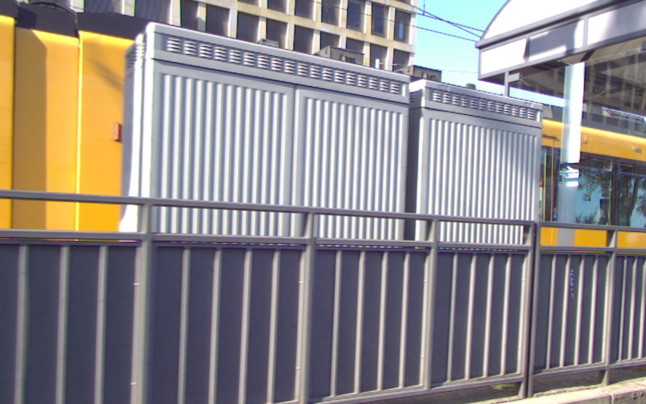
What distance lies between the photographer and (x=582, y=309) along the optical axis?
354 centimetres

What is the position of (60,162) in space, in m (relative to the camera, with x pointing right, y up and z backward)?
(-2.83, 0.40, -6.36)

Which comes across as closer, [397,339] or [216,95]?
[216,95]

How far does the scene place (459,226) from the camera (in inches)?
136

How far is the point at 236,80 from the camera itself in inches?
107

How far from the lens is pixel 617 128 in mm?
11611

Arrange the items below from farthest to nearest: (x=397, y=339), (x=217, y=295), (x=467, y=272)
(x=467, y=272)
(x=397, y=339)
(x=217, y=295)

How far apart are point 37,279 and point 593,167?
13766mm

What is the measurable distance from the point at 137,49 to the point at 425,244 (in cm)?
157

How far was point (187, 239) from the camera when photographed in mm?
2582

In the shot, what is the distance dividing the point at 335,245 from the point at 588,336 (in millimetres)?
1778

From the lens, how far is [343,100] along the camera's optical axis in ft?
9.86

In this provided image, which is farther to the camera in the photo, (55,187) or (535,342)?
(55,187)

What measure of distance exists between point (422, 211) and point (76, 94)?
15.1ft

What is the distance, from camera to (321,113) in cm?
292

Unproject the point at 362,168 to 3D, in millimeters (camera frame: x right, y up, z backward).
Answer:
(205, 165, -3075)

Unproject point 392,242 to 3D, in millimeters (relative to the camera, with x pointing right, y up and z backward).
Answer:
(381, -212, -3208)

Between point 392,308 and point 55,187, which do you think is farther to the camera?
point 55,187

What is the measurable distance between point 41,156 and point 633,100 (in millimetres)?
6541

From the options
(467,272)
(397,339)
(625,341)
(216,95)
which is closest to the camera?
(216,95)

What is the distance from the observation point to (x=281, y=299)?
2496 millimetres

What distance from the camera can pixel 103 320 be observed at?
2117 mm

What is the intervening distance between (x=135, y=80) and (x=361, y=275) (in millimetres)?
1270
